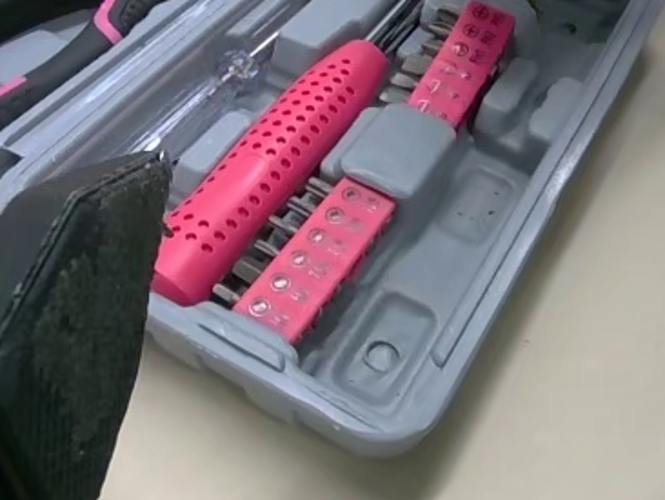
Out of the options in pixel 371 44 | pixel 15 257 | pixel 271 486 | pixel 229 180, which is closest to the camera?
pixel 15 257

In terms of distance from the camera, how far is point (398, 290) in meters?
0.172

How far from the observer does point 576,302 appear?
173 millimetres

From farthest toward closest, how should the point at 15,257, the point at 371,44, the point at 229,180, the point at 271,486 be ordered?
the point at 371,44
the point at 229,180
the point at 271,486
the point at 15,257

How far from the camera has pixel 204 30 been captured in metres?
0.213

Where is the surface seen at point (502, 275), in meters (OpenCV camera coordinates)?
(0.039, 0.006, 0.160)

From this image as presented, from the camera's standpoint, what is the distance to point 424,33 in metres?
0.230

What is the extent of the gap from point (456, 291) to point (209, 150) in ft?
0.255

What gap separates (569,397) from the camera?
157mm

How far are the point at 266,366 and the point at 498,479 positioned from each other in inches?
2.10

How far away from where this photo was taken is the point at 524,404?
0.513 ft

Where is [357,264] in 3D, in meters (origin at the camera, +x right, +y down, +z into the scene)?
(0.006, 0.003, 0.169)

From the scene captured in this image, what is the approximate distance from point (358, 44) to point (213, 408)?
11.7 centimetres

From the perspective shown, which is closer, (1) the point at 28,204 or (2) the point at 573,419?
(1) the point at 28,204

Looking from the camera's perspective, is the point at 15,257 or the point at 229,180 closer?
the point at 15,257

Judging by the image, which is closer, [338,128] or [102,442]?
[102,442]

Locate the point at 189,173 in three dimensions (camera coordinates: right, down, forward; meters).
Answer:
(-0.038, -0.021, 0.191)

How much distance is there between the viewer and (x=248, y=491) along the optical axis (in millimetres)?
146

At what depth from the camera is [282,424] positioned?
0.508 feet

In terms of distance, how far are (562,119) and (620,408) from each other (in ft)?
0.276

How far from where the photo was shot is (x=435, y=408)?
13.8cm

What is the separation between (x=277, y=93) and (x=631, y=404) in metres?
0.130

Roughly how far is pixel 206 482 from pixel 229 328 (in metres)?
0.031
